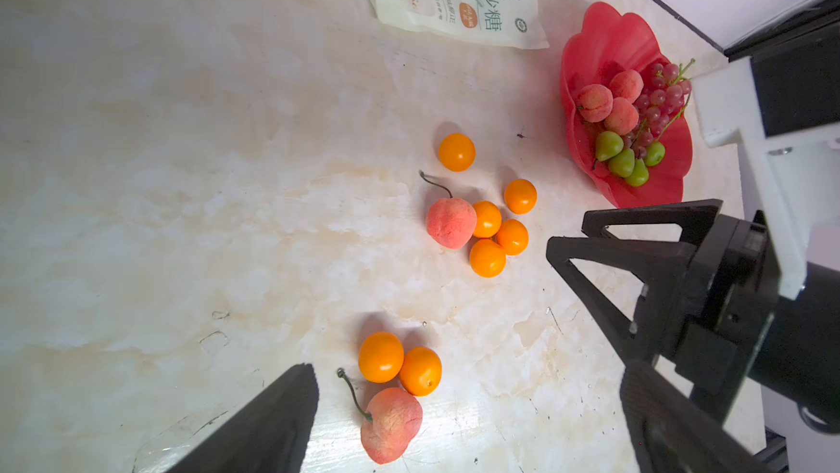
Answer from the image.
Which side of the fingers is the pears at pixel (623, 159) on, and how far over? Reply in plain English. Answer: About 8.0 in right.
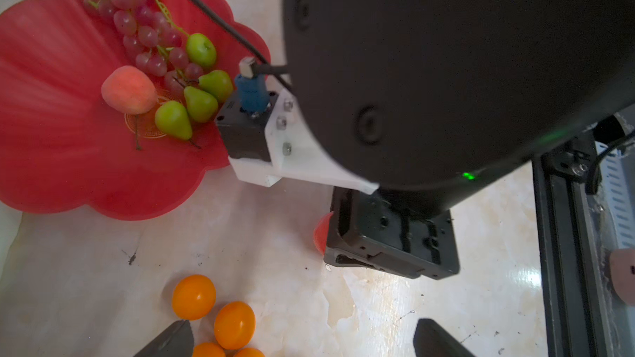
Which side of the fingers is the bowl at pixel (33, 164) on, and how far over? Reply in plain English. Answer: About 8.6 in left.
